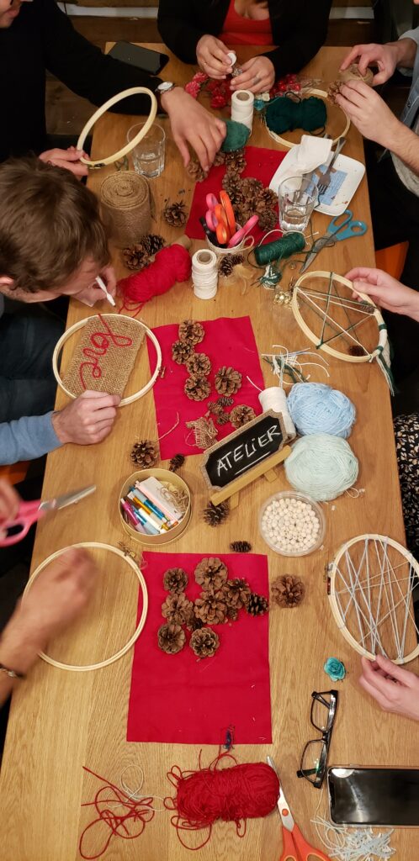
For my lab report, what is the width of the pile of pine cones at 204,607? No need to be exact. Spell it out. sixteen centimetres
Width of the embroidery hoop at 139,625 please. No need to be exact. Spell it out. nineteen centimetres
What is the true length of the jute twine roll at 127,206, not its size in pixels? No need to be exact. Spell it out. thirteen centimetres
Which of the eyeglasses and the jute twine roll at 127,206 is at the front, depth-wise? the eyeglasses
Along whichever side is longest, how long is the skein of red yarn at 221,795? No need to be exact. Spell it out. sixteen centimetres
